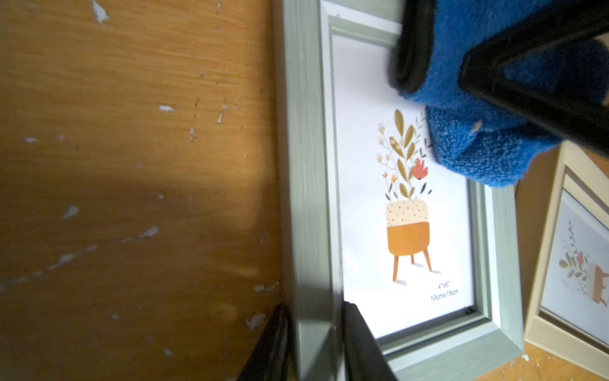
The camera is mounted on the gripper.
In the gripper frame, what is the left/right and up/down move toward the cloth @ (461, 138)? 81 millimeters to the right, 60 millimeters up
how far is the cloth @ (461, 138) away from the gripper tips 112 millimeters
